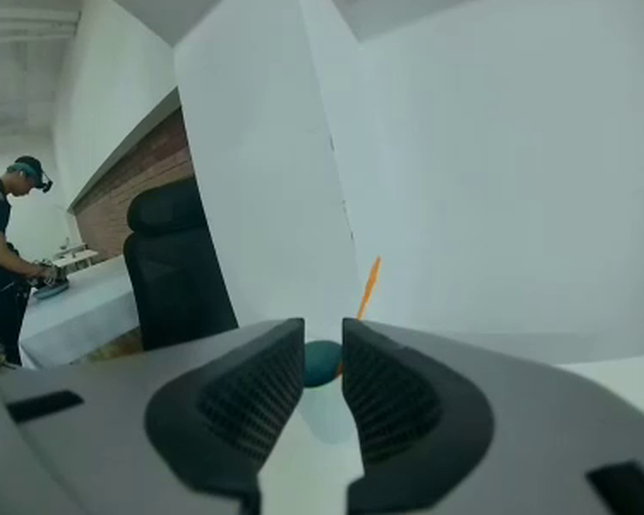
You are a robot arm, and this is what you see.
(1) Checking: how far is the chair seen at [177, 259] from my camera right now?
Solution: ~80.8 centimetres.
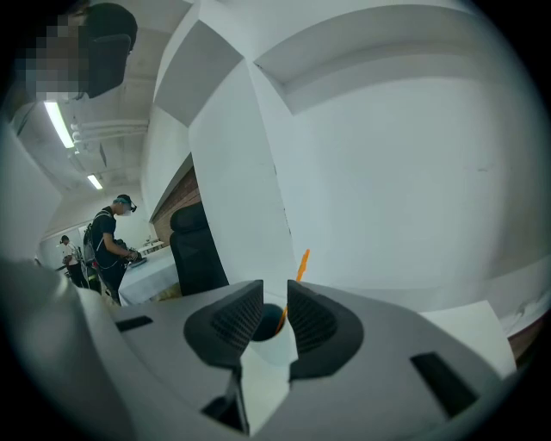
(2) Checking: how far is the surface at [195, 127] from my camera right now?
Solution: ~41.1 centimetres.
